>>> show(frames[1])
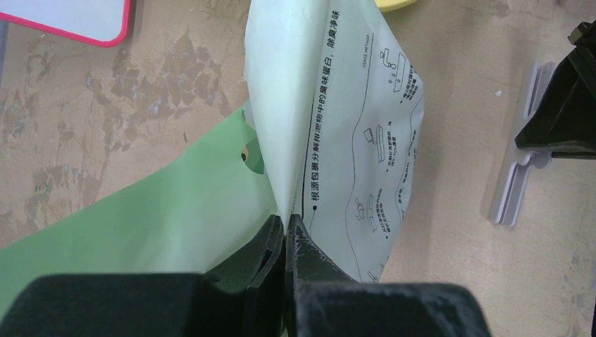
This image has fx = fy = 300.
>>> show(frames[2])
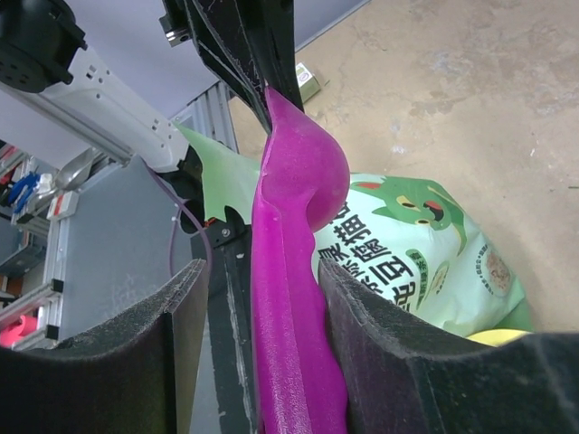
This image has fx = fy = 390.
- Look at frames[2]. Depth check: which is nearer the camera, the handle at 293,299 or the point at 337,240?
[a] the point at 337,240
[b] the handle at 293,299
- [b]
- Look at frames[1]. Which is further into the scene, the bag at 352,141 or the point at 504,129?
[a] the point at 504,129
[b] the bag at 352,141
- [a]
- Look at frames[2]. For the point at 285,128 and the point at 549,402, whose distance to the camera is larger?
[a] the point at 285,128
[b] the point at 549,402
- [a]
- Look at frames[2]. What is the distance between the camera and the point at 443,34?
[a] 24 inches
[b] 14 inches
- [a]
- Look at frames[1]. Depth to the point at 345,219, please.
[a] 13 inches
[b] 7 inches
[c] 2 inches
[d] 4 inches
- [b]
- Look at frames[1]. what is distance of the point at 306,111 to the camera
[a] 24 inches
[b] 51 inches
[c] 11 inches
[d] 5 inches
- [d]
